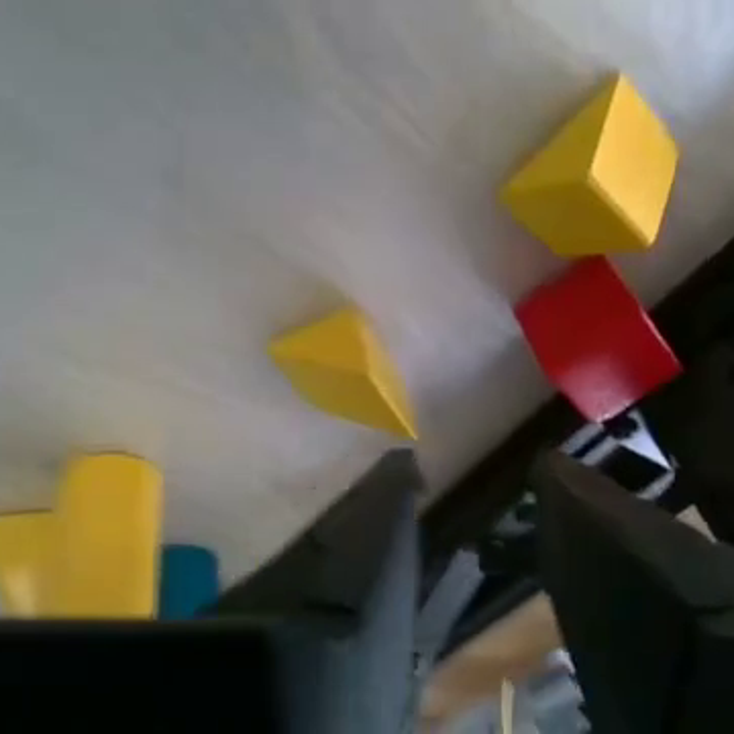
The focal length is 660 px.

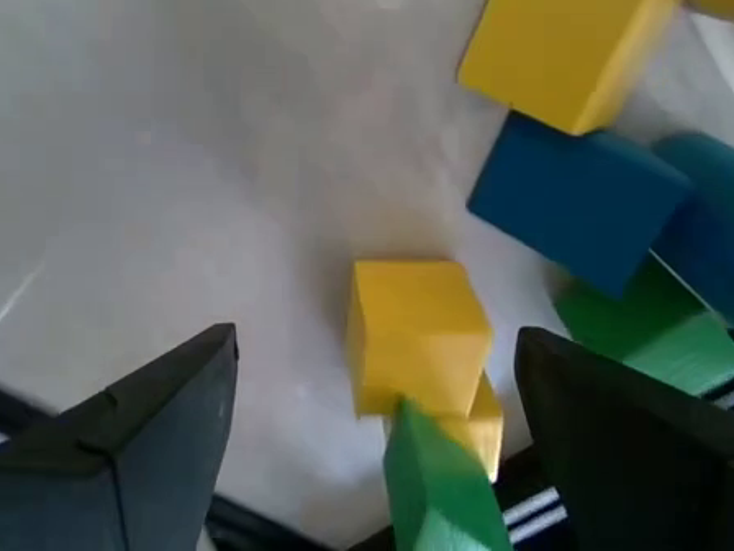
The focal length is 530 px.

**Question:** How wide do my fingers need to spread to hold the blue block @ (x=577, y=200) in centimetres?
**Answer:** 4.1 centimetres

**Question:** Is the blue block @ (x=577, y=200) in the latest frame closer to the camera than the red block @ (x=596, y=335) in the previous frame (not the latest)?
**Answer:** Yes

